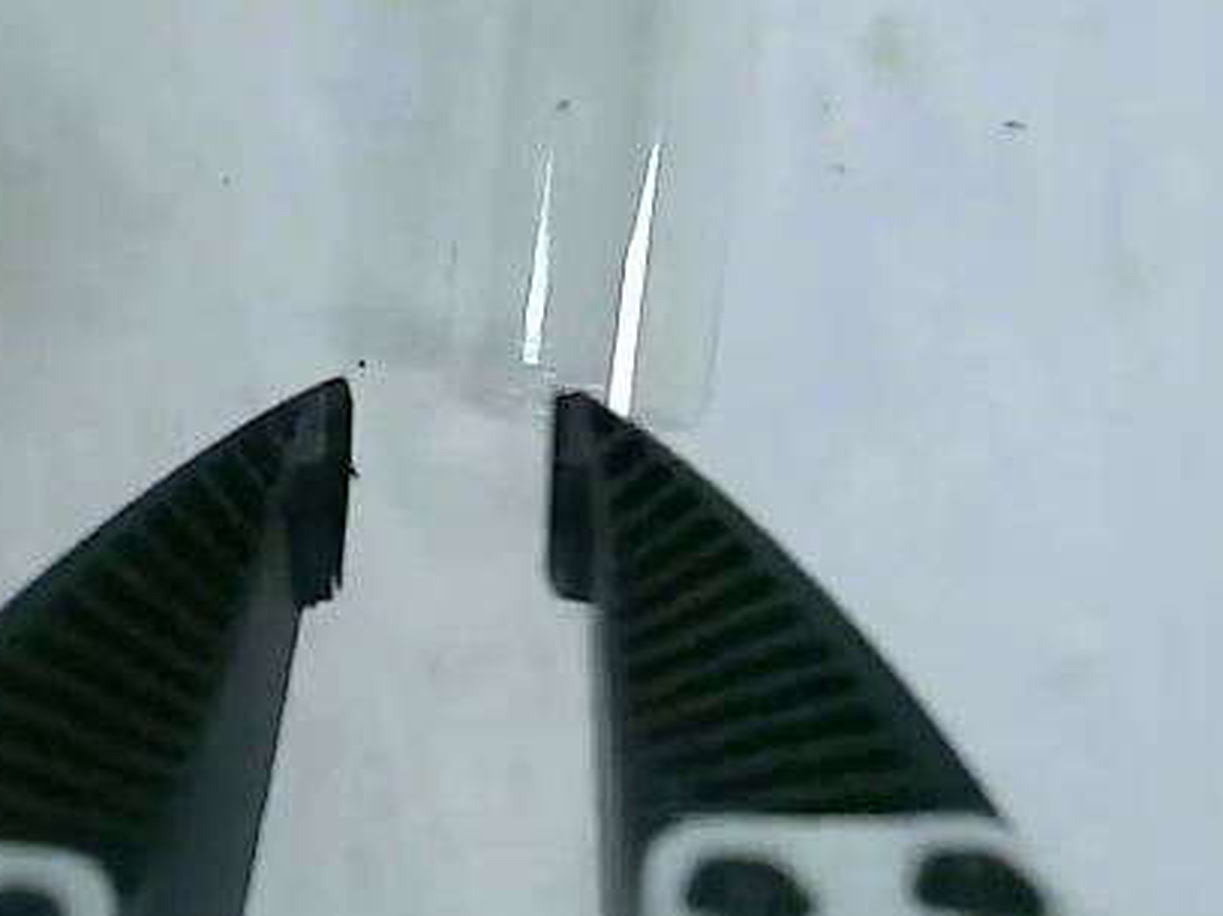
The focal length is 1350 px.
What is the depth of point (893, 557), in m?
0.237
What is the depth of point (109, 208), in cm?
22.4
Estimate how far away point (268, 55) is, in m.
0.225
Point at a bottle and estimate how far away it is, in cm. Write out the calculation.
Location: (593, 250)
Endpoints: (503, 30), (754, 62)
Apparent span = √((754 - 503)² + (62 - 30)²) = 253 px
Physical span ≈ 4.3 cm
Depth = focal length · physical span / apparent span = 1350 · 4.3 / 253 = 22.9 cm
